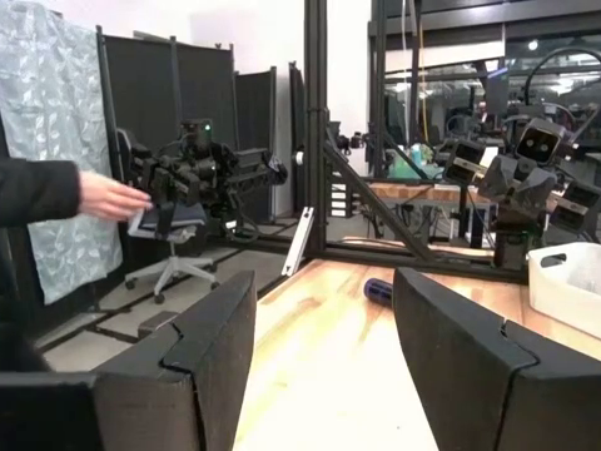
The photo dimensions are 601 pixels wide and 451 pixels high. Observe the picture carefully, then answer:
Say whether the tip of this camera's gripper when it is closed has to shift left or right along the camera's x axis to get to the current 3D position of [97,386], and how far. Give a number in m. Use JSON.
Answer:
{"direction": "left", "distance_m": 0.027}

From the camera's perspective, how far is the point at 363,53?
3.50 metres

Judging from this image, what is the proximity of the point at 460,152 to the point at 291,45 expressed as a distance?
12.355 ft

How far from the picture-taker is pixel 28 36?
6.345ft

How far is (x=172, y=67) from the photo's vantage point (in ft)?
10.63

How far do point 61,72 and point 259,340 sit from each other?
2.30 m

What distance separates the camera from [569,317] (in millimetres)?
536

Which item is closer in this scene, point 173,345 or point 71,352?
point 173,345

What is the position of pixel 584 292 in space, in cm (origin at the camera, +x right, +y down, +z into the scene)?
(35.7, 8.4, 51.2)

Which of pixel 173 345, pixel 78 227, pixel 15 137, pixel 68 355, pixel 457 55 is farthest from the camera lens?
pixel 457 55

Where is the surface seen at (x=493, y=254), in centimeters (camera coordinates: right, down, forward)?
(35.0, 5.3, 73.8)

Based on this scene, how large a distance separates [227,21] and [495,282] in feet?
12.60

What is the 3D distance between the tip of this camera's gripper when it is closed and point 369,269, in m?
0.68

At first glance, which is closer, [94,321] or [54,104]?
[54,104]

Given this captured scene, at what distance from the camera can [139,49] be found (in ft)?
9.81

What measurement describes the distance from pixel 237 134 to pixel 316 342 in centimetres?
354.0

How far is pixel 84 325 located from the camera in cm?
240.6

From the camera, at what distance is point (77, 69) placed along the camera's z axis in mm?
2315

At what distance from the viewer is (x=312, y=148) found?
0.79 meters

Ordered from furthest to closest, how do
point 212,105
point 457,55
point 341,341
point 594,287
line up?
point 457,55 → point 212,105 → point 594,287 → point 341,341

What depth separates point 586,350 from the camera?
0.48 metres

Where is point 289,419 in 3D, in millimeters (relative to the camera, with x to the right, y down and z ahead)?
(-10, 180, 377)

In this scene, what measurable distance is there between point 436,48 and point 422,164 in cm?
296.6

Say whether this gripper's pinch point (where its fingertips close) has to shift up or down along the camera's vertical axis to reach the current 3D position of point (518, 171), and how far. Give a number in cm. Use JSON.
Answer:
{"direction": "up", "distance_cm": 9.1}

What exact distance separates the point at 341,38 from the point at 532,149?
326.3 cm

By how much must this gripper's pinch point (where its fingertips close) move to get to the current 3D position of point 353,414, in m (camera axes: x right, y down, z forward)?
(0.041, 0.160, 0.275)
